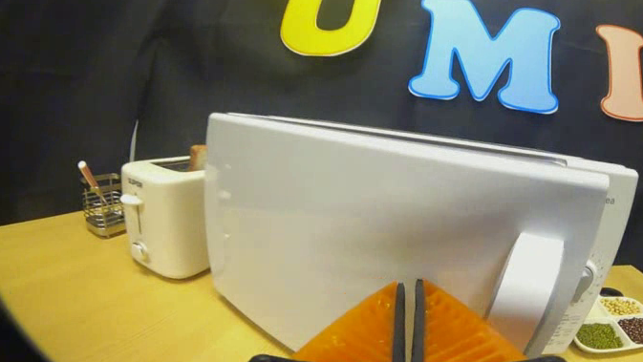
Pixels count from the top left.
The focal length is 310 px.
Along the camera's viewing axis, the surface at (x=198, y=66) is 78.7 centimeters out.
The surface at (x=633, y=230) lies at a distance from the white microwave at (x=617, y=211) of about 55.6 centimeters.
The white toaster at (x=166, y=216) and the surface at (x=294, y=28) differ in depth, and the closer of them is the white toaster at (x=166, y=216).
